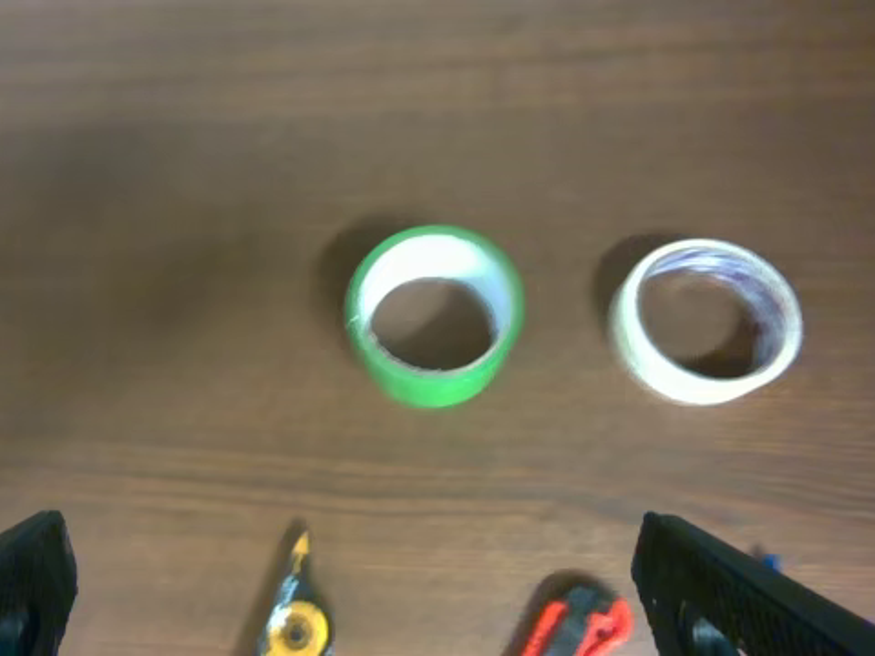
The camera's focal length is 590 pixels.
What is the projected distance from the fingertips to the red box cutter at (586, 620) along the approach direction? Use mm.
~129 mm.

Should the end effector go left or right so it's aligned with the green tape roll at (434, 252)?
Right.

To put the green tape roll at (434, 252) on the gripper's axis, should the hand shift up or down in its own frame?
Down.

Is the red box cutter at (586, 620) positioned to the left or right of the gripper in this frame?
Right.

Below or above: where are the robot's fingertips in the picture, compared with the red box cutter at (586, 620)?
Above.

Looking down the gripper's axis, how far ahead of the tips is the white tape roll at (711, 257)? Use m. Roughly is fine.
~0.26 m.

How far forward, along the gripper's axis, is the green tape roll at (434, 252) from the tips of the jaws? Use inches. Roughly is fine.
~10 in.

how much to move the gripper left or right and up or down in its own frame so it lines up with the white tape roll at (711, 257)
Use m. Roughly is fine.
Right 0.20 m / down 0.03 m.

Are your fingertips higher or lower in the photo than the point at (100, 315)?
Lower.

